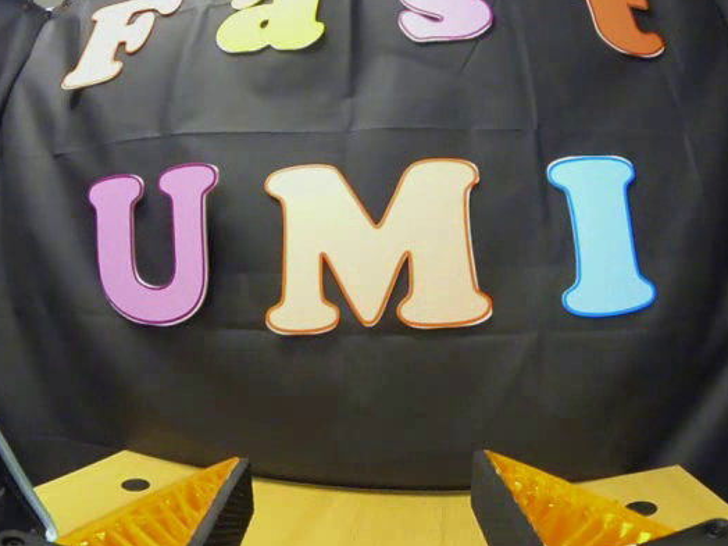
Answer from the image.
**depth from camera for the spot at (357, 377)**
68.9 centimeters

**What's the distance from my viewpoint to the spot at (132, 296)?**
72.4 centimeters

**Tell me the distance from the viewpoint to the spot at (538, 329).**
66.3 centimeters

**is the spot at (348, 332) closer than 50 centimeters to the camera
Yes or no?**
no

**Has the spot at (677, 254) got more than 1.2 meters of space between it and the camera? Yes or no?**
no

